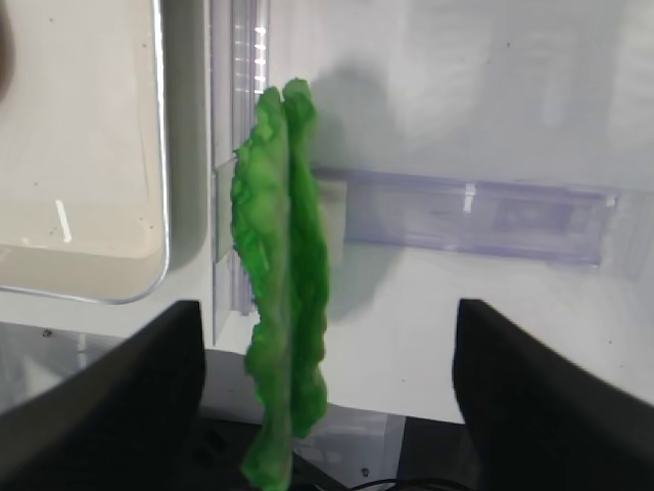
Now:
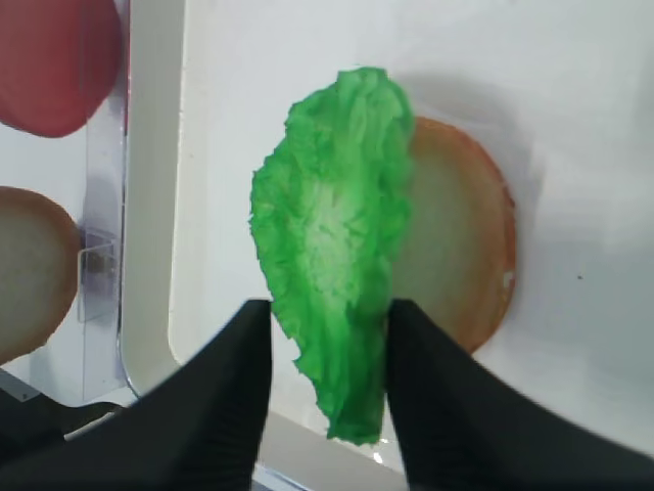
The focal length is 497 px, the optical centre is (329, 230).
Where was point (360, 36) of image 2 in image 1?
out of view
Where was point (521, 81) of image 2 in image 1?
out of view
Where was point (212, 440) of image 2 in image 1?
on the gripper
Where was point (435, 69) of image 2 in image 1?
out of view
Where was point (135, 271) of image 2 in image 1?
out of view
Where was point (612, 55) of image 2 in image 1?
out of view
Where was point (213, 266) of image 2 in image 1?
out of view
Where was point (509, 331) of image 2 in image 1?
[18, 84]
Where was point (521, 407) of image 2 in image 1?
on the gripper
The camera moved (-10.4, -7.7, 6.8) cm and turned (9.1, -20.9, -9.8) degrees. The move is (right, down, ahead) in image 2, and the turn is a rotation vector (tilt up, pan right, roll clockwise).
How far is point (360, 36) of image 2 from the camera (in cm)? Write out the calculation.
Match in image 1: out of view, so can't triangulate
Depth ≈ 19.9 cm
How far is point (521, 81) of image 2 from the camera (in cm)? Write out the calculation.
Match in image 1: out of view, so can't triangulate
Depth ≈ 17.2 cm
